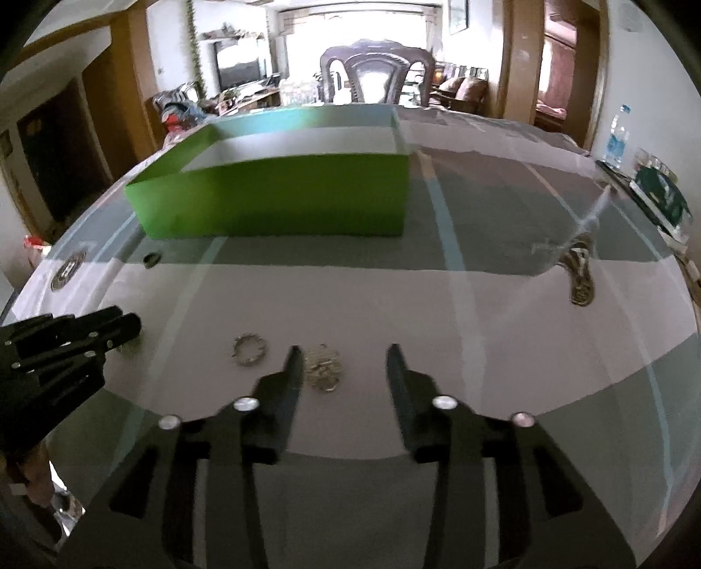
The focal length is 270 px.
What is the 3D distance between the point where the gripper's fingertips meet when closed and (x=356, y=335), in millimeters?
35

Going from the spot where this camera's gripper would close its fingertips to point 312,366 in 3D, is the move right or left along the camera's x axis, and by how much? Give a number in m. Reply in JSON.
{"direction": "left", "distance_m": 0.021}

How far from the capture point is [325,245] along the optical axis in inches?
8.72

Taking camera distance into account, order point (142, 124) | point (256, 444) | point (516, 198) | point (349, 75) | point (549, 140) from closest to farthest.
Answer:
point (256, 444)
point (516, 198)
point (549, 140)
point (349, 75)
point (142, 124)

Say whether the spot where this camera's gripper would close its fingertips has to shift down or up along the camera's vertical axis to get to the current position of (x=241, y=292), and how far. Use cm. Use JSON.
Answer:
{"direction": "up", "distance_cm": 3.1}

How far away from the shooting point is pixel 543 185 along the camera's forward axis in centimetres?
30.8

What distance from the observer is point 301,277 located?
19.9 centimetres

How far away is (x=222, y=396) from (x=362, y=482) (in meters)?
0.091

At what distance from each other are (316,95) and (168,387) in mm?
5025

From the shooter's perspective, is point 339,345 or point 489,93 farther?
point 489,93

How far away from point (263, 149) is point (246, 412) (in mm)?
367

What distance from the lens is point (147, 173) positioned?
0.224 m

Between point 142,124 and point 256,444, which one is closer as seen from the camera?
point 256,444

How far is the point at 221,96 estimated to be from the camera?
2.747 meters

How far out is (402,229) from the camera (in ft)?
0.713

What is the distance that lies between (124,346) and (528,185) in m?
0.499

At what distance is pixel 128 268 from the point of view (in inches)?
8.64

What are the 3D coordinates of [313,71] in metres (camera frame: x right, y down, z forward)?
(-0.691, -4.412, 4.257)

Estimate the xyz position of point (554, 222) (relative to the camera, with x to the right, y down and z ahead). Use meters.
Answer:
(0.247, -0.074, 0.244)

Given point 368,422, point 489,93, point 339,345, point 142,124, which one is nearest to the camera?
point 368,422

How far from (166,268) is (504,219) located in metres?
0.341

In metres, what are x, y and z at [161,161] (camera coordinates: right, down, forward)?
(-0.221, -0.148, 0.242)

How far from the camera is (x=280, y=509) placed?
9.4cm

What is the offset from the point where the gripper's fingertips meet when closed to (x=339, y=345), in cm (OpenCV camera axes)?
(-0.5, 0.0, 3.0)

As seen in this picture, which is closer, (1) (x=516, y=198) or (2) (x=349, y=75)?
(1) (x=516, y=198)

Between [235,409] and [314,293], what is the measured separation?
120 mm

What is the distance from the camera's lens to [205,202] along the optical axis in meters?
0.207
